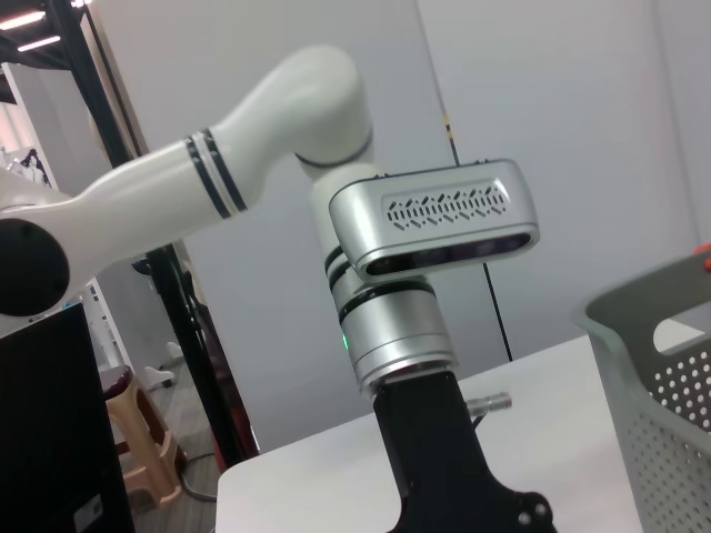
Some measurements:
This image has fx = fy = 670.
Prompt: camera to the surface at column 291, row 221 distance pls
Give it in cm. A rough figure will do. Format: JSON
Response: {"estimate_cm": 88}

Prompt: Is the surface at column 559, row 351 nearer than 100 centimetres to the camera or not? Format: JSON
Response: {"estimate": true}

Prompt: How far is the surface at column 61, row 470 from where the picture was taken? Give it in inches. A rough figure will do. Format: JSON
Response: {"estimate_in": 33}

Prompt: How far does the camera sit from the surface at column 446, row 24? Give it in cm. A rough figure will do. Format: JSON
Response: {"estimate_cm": 85}

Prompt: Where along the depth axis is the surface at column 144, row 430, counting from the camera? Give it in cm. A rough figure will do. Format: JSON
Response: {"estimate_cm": 229}

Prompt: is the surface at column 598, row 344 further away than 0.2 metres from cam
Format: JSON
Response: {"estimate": true}

